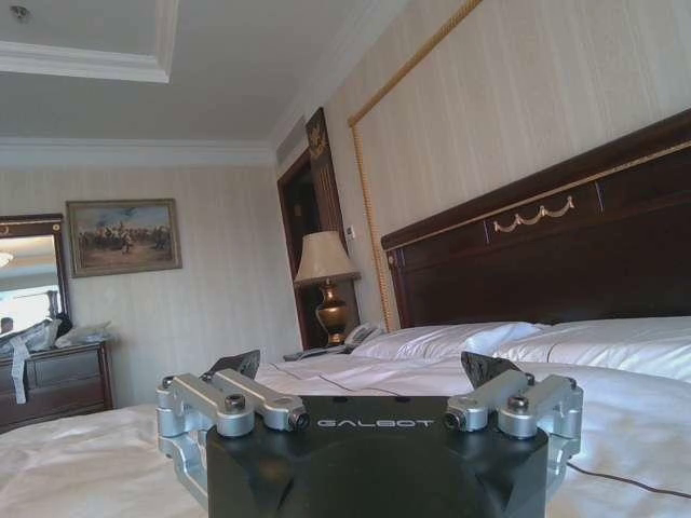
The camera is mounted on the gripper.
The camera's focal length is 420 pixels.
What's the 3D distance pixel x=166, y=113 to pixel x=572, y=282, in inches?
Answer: Straight line: 120.3 in.
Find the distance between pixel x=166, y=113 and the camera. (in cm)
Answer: I'd estimate 324.6 cm.
